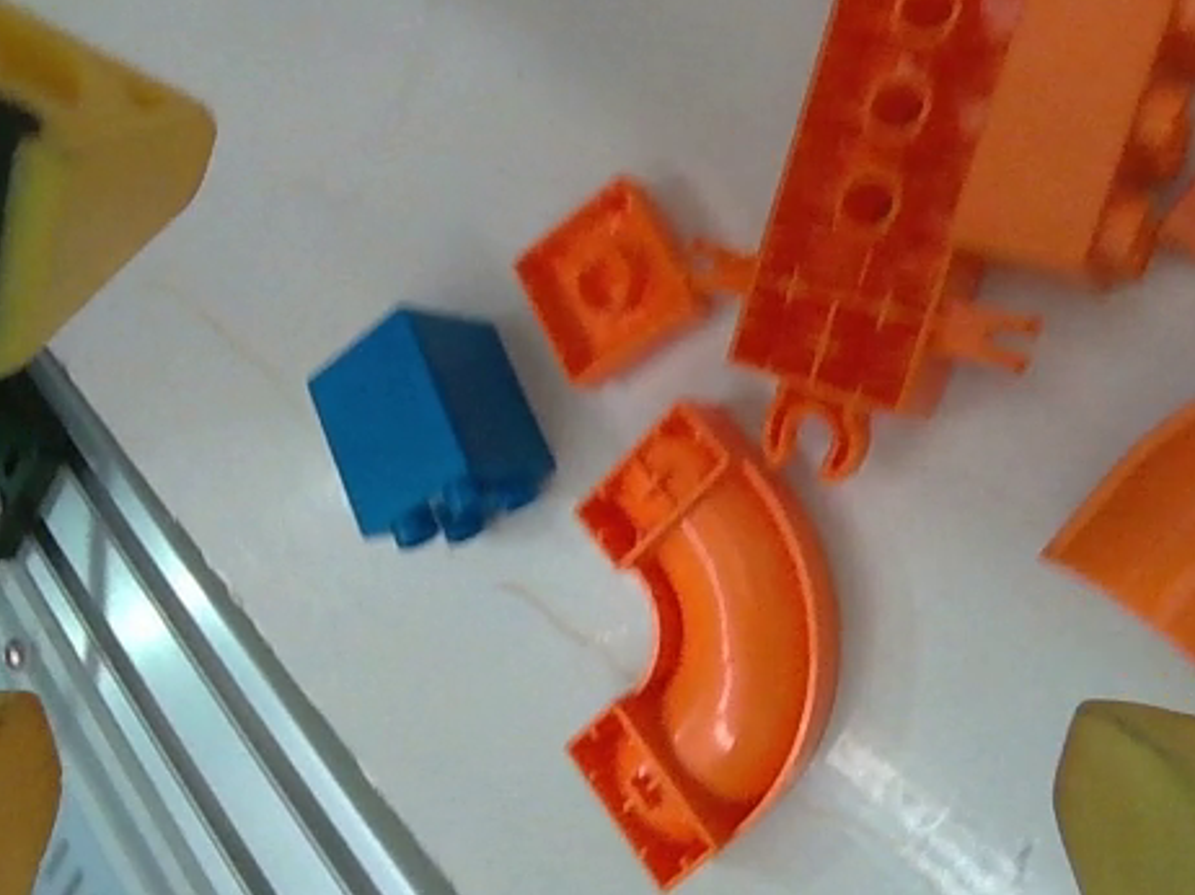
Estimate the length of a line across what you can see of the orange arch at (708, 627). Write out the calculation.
True span ≈ 8.1 cm
Edge pixels: (699, 861), (718, 409)
Span in the image = √((718 − 699)² + (861 − 409)²) = 452 px
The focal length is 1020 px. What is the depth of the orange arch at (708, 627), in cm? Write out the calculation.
Depth = focal length × true span ÷ span in the image = 1020 × 8.1 ÷ 452 = 18.3 cm
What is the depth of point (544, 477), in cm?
22.1
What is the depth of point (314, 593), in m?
0.261
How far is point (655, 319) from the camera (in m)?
0.200
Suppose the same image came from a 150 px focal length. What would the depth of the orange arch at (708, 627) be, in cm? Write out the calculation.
Depth = focal length × true span ÷ span in the image = 150 × 8.1 ÷ 452 = 2.7 cm
